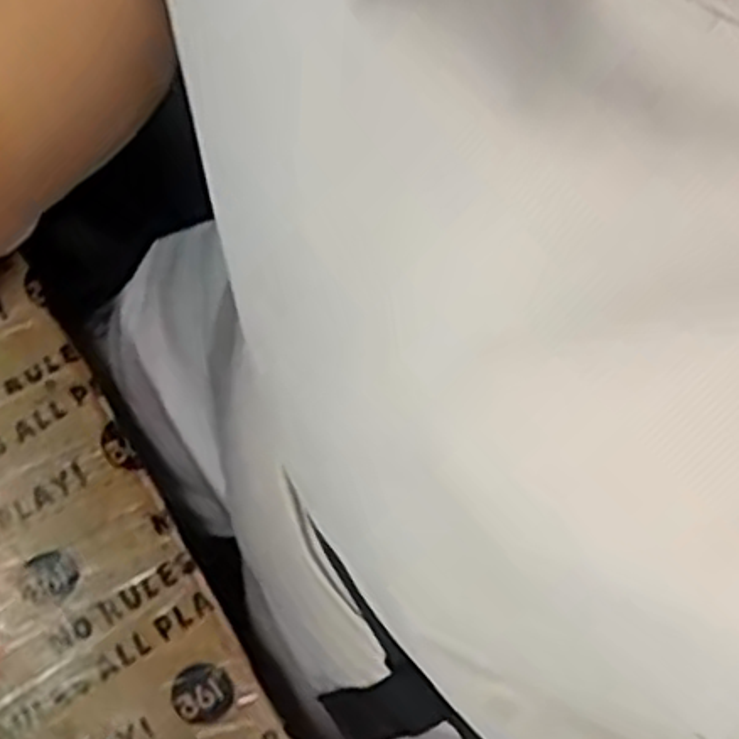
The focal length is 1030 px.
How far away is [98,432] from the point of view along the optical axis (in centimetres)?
57.7

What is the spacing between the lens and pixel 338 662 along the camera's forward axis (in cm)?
47.6

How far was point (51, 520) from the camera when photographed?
55.3cm

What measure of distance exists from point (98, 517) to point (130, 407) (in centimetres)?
16.8

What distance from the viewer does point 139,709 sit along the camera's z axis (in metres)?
0.522

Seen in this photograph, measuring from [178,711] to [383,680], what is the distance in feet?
0.471

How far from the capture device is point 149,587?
0.543 meters

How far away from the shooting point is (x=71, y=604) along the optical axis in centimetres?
53.7

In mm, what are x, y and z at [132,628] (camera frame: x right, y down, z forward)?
(-129, 141, 535)

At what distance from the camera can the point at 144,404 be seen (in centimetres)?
71.2

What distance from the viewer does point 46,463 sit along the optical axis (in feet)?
1.861

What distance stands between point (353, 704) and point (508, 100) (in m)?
0.330

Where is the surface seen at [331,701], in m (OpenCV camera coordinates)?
(-0.018, 0.160, 0.479)

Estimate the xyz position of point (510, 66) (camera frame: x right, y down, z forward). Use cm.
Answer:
(2.6, -5.6, 21.5)

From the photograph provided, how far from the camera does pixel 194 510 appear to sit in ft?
2.368
